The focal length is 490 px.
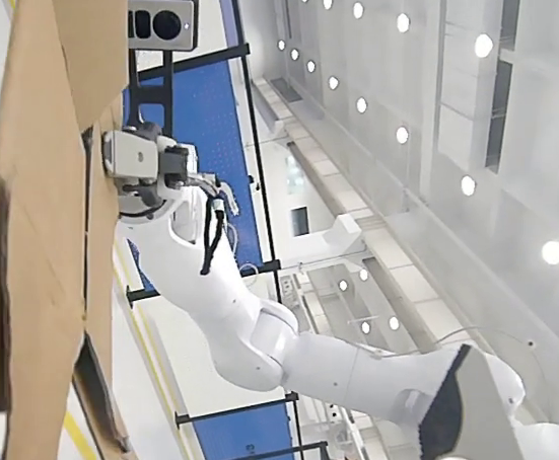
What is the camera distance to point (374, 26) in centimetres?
620.7

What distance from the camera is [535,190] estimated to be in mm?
4562

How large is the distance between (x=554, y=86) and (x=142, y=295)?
3.54m

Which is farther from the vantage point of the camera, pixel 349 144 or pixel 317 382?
pixel 349 144

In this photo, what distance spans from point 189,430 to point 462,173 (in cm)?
387.7

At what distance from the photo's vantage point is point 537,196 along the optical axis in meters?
4.54

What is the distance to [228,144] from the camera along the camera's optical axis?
3.11 meters

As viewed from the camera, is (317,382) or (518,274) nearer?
(317,382)

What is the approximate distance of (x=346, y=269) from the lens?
6.44m

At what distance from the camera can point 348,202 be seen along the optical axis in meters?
6.70

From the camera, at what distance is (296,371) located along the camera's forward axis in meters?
0.62

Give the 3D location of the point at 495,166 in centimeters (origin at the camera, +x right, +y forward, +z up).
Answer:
(204.5, 511.6, 58.0)

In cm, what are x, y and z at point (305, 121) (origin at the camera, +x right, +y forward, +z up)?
(34.4, 726.7, 148.9)

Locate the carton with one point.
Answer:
(43, 235)

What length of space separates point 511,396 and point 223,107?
8.783ft

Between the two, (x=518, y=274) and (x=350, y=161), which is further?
(x=350, y=161)

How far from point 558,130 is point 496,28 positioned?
106.3 centimetres

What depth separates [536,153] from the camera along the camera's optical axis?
14.751ft
